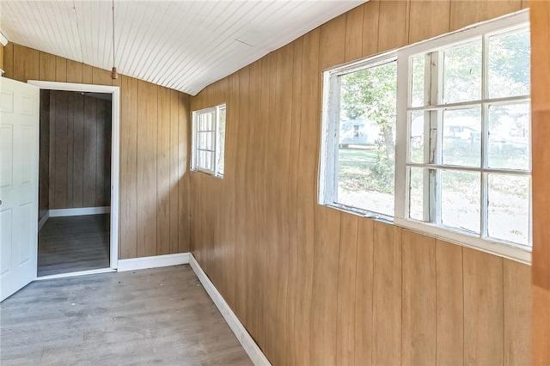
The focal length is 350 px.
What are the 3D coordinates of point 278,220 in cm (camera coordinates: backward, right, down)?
(-222, 2, 24)

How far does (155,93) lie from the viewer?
432 centimetres

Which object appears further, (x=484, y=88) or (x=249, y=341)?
(x=249, y=341)

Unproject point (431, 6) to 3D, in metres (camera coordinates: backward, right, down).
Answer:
(-1.19, 0.53, -0.60)

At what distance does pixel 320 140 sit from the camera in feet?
5.88

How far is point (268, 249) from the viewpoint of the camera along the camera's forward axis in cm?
236

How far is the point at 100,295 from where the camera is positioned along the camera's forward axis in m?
3.57

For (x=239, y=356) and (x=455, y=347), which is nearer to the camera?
(x=455, y=347)

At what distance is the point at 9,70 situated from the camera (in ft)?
11.9

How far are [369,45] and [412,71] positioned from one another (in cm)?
27

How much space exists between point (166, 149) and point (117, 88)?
889mm

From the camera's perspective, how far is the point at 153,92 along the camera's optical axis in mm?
4301

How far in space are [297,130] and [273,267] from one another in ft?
2.97

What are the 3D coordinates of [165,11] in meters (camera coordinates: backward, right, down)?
(-2.07, -0.64, -1.00)

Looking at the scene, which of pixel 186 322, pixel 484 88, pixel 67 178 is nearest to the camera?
pixel 484 88

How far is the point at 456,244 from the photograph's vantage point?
3.62 feet

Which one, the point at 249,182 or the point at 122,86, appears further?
the point at 122,86

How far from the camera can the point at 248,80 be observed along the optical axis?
2.70m

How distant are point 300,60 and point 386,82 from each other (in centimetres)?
66

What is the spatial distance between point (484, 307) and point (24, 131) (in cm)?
409

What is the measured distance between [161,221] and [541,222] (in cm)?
426

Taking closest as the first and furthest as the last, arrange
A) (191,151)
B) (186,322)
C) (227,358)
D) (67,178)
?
1. (227,358)
2. (186,322)
3. (191,151)
4. (67,178)

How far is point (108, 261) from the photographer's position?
4445 mm
